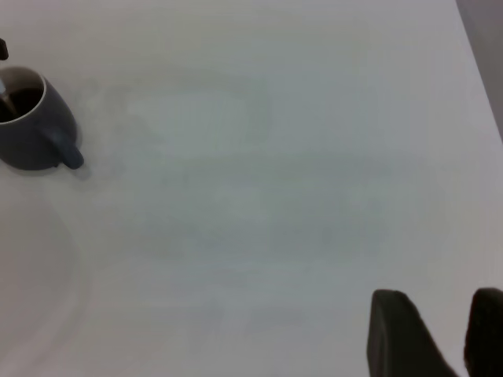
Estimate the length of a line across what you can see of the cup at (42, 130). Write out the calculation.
Actual size ≈ 10.5 cm
Edge pixels: (42, 75), (42, 169)
Size in pixels = 169 - 75 = 94 px
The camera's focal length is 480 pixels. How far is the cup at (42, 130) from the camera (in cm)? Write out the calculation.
Distance from the camera = focal length * actual size / size in pixels = 480 * 10.5 / 94 = 53.6 cm
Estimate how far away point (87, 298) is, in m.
0.481
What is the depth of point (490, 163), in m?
0.572
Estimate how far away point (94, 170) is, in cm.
55.7
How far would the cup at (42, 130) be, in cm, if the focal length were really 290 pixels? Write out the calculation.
Distance from the camera = focal length * actual size / size in pixels = 290 * 10.5 / 94 = 32.4 cm
